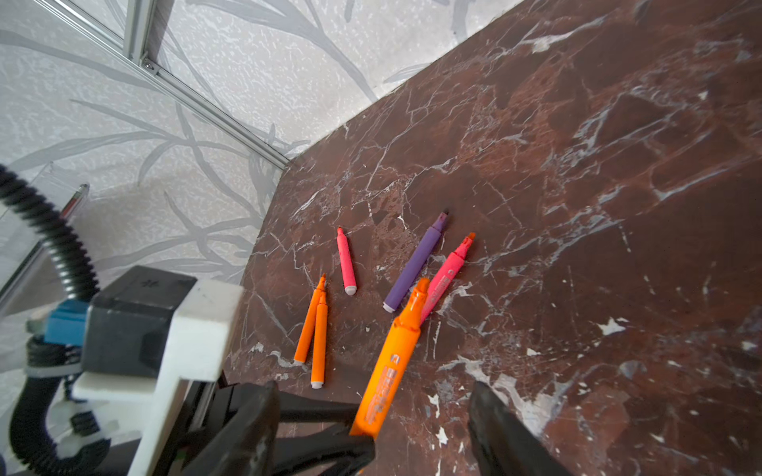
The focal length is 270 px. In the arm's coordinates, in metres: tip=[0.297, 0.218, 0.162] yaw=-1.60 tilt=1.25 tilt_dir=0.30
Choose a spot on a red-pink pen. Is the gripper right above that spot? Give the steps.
Red-pink pen: at (456, 258)
Spot straight below the gripper: (522, 421)
Offset right in the picture ≈ -0.015 m
Offset up in the picture ≈ 0.123 m
Picture right, in the arm's axes = (cos(yaw), sin(yaw)) = (cos(-1.60), sin(-1.60)) = (-0.029, -1.000)
Picture up, in the arm's axes = (-sin(yaw), cos(yaw)) = (1.000, -0.029)
Move = offset right × picture right + offset up × picture up = -0.015 × (-0.029, -1.000) + 0.123 × (1.000, -0.029) = (0.123, 0.011) m
Target = tip + move = (0.297, 0.218) + (0.123, 0.011) = (0.420, 0.229) m
Distance to move = √(0.123² + 0.011²) = 0.123 m
Lined up (within 0.02 m)? 0.123 ≥ 0.02, so no
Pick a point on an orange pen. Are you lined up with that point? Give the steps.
Orange pen: at (300, 357)
Spot straight below the gripper: (522, 421)
Offset right in the picture ≈ -0.258 m
Offset up in the picture ≈ 0.084 m
Picture right, in the arm's axes = (cos(yaw), sin(yaw)) = (cos(-1.60), sin(-1.60)) = (-0.029, -1.000)
Picture up, in the arm's axes = (-sin(yaw), cos(yaw)) = (1.000, -0.029)
Move = offset right × picture right + offset up × picture up = -0.258 × (-0.029, -1.000) + 0.084 × (1.000, -0.029) = (0.091, 0.256) m
Target = tip + move = (0.297, 0.218) + (0.091, 0.256) = (0.388, 0.474) m
Distance to move = √(0.091² + 0.256²) = 0.272 m
Lined up (within 0.02 m)? 0.272 ≥ 0.02, so no
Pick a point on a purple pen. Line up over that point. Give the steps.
Purple pen: at (414, 266)
Spot straight below the gripper: (522, 421)
Offset right in the picture ≈ -0.063 m
Offset up in the picture ≈ 0.135 m
Picture right, in the arm's axes = (cos(yaw), sin(yaw)) = (cos(-1.60), sin(-1.60)) = (-0.029, -1.000)
Picture up, in the arm's axes = (-sin(yaw), cos(yaw)) = (1.000, -0.029)
Move = offset right × picture right + offset up × picture up = -0.063 × (-0.029, -1.000) + 0.135 × (1.000, -0.029) = (0.137, 0.059) m
Target = tip + move = (0.297, 0.218) + (0.137, 0.059) = (0.434, 0.277) m
Distance to move = √(0.137² + 0.059²) = 0.149 m
Lined up before moving (within 0.02 m)? 0.149 ≥ 0.02, so no
